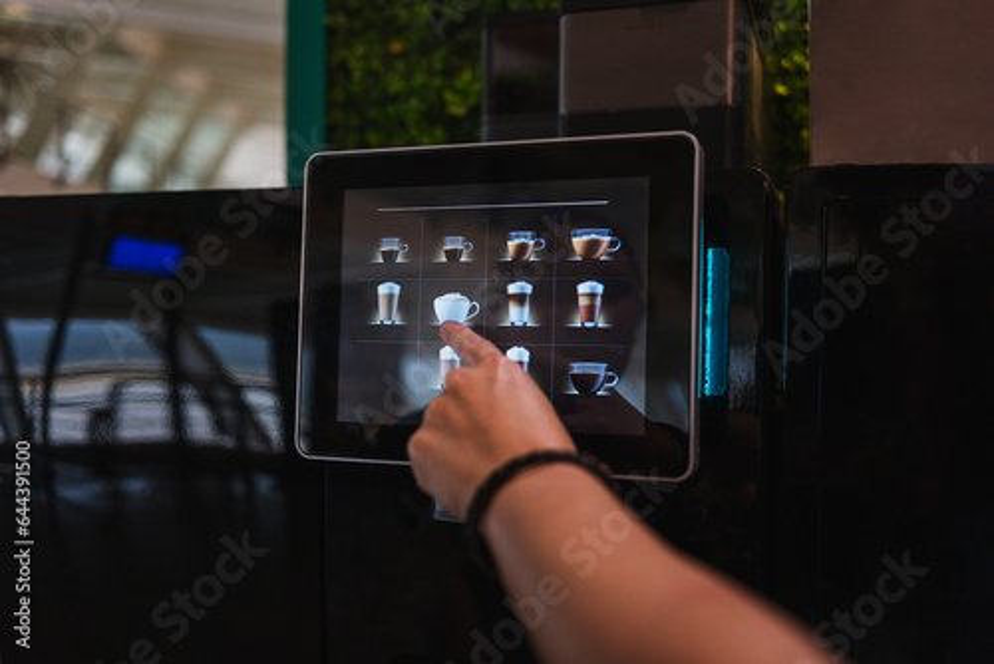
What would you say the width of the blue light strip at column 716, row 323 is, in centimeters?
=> 1.4 cm
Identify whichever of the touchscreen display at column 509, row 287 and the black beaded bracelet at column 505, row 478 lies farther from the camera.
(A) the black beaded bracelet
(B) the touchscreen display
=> B
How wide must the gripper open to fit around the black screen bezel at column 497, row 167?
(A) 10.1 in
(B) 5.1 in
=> A
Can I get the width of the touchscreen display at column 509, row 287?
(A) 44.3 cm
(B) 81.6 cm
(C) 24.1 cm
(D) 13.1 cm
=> C
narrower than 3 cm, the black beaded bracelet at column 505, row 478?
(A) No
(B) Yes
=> A
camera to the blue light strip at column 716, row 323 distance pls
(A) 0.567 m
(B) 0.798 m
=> B
